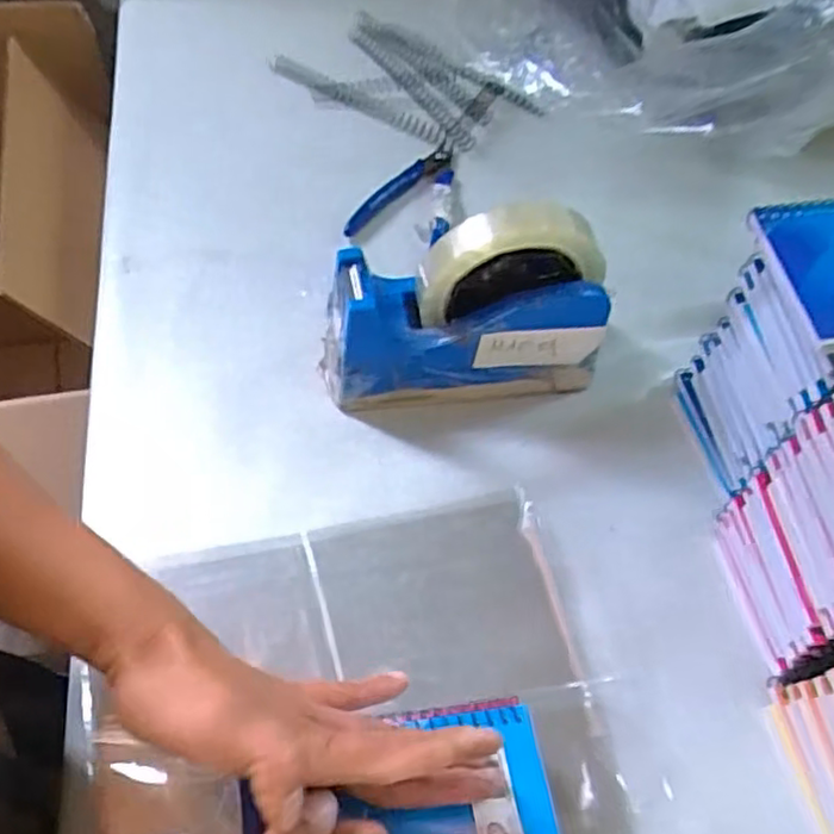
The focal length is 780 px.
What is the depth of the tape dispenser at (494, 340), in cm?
44.6
